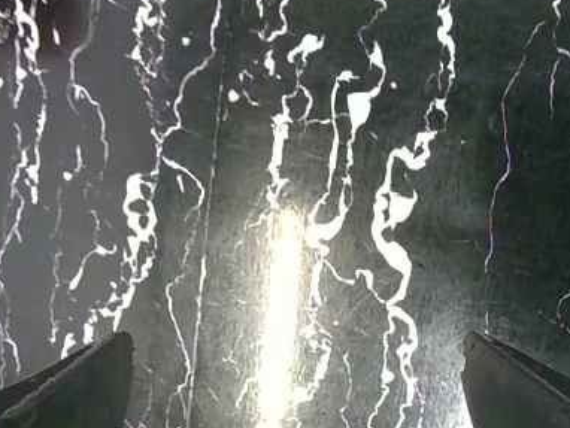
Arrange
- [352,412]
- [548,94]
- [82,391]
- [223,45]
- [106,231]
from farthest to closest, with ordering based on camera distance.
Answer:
[106,231] → [223,45] → [352,412] → [548,94] → [82,391]

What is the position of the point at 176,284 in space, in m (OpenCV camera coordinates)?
(-0.071, 0.046, 0.383)

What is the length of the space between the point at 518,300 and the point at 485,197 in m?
0.058

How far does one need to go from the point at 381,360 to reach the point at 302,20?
0.204 meters

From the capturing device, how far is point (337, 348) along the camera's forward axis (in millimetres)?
343

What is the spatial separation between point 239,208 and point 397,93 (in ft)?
0.382

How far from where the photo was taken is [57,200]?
0.417 meters

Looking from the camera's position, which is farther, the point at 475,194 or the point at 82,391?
the point at 475,194

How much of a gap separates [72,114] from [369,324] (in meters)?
0.248

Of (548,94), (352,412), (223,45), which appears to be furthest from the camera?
(223,45)

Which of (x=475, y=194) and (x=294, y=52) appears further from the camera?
(x=294, y=52)

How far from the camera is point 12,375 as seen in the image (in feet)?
1.428

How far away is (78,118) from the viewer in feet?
1.346

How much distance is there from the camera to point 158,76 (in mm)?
387

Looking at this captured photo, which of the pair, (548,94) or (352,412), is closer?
(548,94)

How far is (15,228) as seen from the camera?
432 mm

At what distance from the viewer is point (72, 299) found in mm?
414

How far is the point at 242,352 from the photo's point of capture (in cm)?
36.6

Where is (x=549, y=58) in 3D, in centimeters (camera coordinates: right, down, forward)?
(13.6, -7.9, 30.3)

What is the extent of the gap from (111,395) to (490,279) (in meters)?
0.235

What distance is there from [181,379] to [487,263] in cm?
20.9

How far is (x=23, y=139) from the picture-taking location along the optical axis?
428 millimetres

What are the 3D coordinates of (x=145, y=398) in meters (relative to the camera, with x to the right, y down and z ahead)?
(-0.096, 0.127, 0.392)
